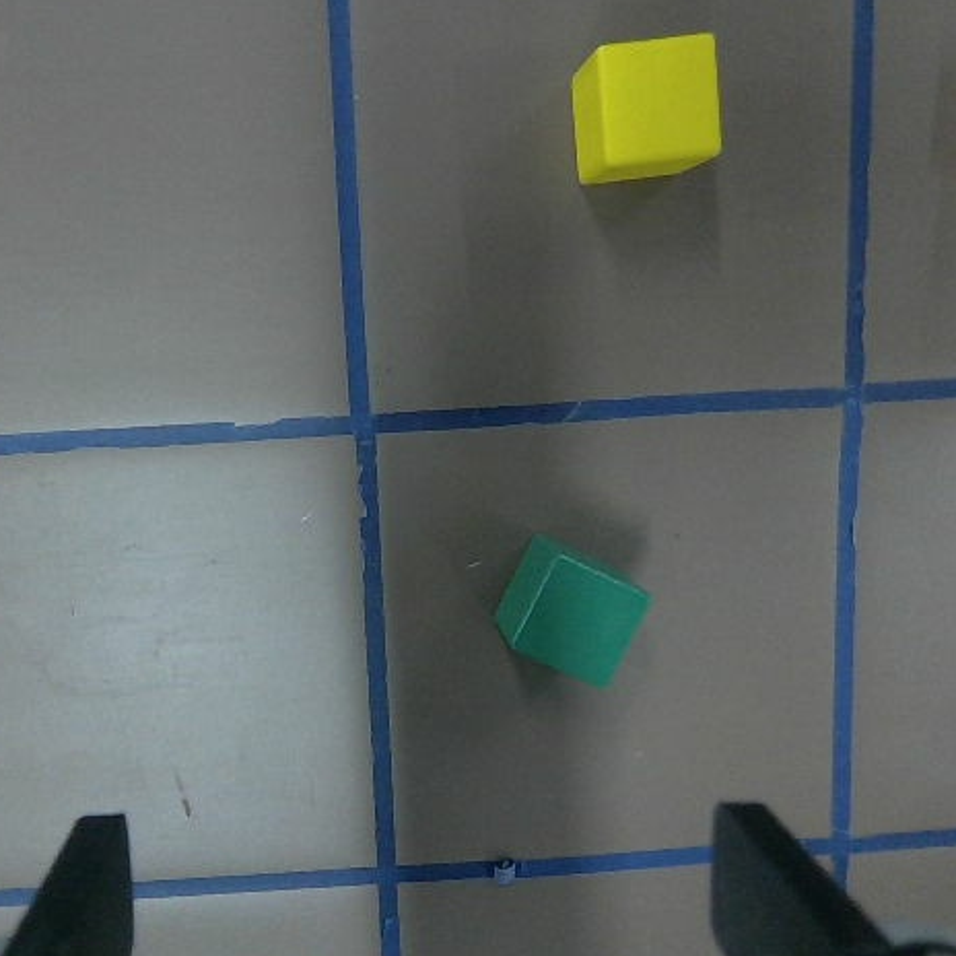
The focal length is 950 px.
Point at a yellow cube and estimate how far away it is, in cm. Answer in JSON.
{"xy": [643, 93], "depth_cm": 40.3}
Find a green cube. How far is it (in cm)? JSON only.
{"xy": [569, 612], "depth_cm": 43.4}
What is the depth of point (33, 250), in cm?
45.4
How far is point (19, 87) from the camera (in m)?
0.44
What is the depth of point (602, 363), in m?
0.47
